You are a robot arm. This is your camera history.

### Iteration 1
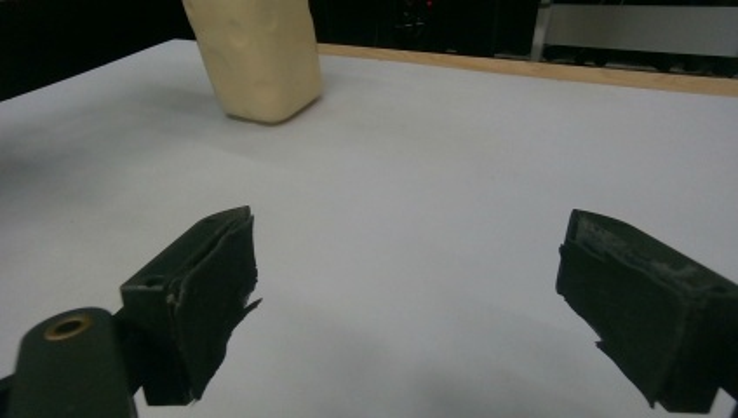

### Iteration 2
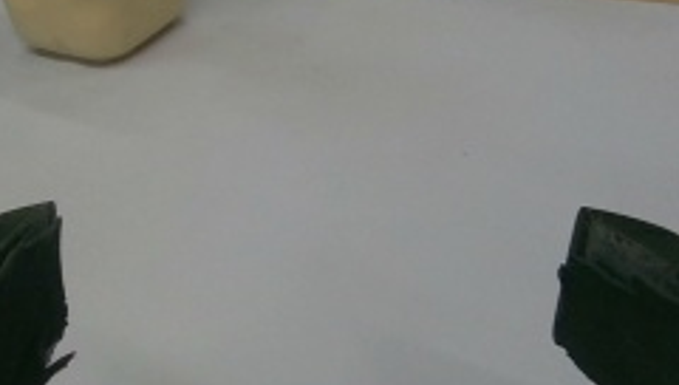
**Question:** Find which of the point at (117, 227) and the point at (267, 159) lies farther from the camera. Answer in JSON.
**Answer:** {"answer": "point at (267, 159)"}

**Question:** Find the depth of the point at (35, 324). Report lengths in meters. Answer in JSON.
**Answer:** {"answer_m": 0.076}

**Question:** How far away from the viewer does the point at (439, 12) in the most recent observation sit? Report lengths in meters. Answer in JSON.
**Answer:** {"answer_m": 0.373}

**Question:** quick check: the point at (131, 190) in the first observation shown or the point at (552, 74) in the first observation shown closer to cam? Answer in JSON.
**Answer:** {"answer": "point at (131, 190) in the first observation shown"}

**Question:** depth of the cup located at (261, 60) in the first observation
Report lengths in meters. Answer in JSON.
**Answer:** {"answer_m": 0.305}

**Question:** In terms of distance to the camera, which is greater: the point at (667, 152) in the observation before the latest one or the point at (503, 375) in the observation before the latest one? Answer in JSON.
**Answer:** {"answer": "point at (667, 152) in the observation before the latest one"}

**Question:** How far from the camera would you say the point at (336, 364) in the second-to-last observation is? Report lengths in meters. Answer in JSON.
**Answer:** {"answer_m": 0.165}

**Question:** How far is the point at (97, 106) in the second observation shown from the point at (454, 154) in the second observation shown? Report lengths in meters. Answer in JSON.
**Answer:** {"answer_m": 0.174}

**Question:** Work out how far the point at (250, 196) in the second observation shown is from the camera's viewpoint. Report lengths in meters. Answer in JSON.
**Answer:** {"answer_m": 0.243}

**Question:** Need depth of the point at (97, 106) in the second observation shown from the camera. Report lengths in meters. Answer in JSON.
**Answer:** {"answer_m": 0.298}

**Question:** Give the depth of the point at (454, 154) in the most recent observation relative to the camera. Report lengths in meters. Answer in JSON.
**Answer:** {"answer_m": 0.264}

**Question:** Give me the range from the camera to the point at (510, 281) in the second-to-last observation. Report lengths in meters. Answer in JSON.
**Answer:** {"answer_m": 0.190}

